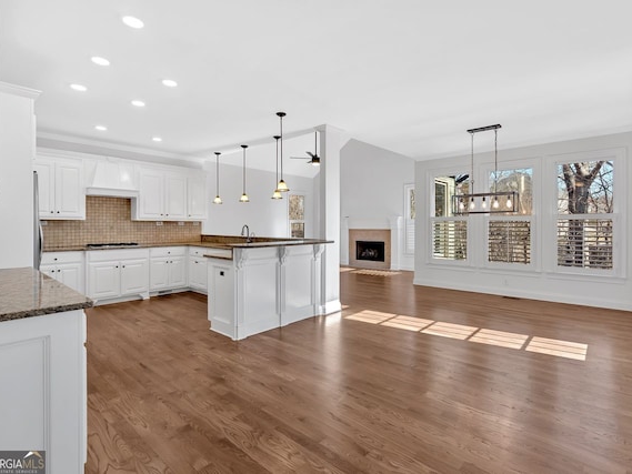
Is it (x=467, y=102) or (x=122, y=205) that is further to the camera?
(x=122, y=205)

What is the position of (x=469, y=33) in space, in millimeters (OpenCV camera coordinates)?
(1161, -1535, 2699)

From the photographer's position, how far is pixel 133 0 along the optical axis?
7.84 ft

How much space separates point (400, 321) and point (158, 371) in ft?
9.59

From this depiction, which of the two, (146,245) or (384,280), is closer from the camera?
(146,245)

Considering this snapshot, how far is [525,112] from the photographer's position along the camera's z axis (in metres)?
4.49

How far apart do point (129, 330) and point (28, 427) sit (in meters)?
3.29

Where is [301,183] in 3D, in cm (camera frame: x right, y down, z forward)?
(-40, -155, 1058)

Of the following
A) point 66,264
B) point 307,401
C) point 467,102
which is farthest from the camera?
point 66,264

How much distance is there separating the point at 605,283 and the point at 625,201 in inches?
49.1

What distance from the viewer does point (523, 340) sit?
391 cm

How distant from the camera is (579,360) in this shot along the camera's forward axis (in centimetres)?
330

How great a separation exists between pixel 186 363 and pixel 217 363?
0.29 metres

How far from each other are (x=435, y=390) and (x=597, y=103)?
153 inches

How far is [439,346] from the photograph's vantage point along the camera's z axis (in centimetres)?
372

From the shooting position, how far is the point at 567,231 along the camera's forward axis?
567 cm

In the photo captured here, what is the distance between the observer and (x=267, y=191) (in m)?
9.46

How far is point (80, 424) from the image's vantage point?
1.54 m

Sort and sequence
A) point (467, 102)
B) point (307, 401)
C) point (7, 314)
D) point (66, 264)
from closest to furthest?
point (7, 314) < point (307, 401) < point (467, 102) < point (66, 264)

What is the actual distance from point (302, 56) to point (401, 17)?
93 centimetres

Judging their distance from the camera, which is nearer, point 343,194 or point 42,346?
point 42,346

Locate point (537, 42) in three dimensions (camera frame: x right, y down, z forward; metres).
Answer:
(1.75, -1.53, 2.80)

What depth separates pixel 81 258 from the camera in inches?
223
